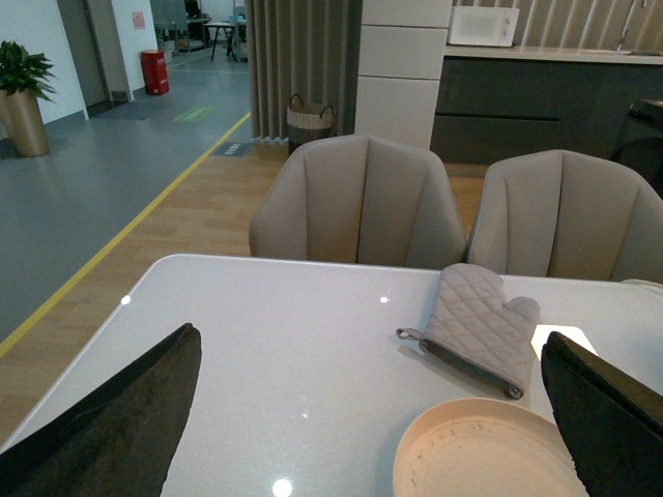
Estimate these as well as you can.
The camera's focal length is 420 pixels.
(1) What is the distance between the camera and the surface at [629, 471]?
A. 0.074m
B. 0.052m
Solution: A
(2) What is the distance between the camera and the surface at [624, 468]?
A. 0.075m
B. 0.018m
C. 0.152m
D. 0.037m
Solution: A
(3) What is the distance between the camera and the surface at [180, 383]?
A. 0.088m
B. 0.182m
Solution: A
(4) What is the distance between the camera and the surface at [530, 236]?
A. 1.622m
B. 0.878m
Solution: B
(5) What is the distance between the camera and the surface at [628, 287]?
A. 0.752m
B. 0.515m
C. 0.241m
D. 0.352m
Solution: A
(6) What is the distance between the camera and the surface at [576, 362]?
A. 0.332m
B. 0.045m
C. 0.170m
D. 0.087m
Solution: D
